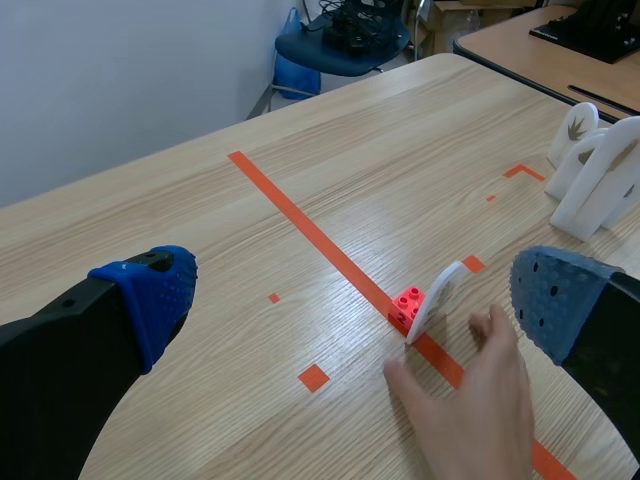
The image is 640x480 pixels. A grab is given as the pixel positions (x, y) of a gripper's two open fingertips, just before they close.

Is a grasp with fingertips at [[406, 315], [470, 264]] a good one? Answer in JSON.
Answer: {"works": true}

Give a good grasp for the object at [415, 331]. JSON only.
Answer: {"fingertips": [[428, 280], [454, 302]]}

